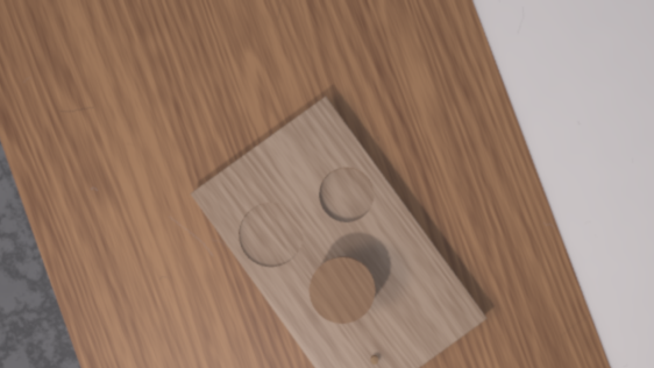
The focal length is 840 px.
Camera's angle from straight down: 5 degrees
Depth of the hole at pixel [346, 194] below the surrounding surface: 0.7cm
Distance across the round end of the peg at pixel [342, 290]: 4.2cm
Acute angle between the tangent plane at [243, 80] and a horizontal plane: 0 degrees
